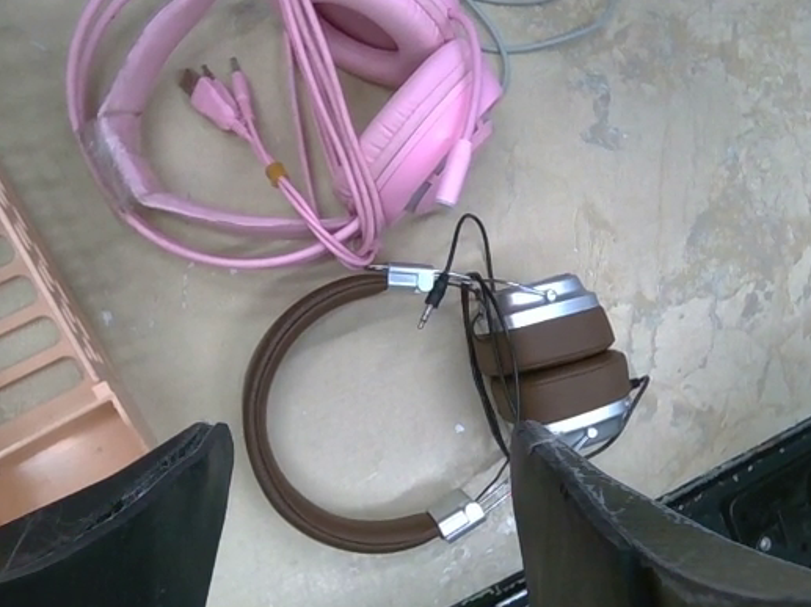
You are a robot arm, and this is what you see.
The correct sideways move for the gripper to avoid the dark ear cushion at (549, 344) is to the left.
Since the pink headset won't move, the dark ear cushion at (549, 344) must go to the left in the image to meet it.
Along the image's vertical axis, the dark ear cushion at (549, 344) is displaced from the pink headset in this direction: down.
